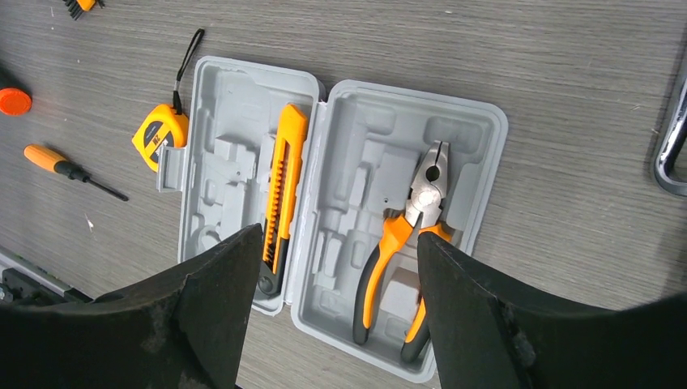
**In pixel coordinates, is x of the pliers near (x=430, y=181) minus x of the screwdriver near (x=41, y=156) positive or negative?**
Positive.

**After swapping the screwdriver near (x=41, y=156) with the pliers near (x=430, y=181), is the screwdriver near (x=41, y=156) on the right or left side of the pliers near (x=430, y=181), as seen by the camera?**
Right.

**Drag the yellow tape measure near (x=163, y=130) horizontally toward the nearest side edge of the frame. Which of its sides is at the back, left or right?**
Right.

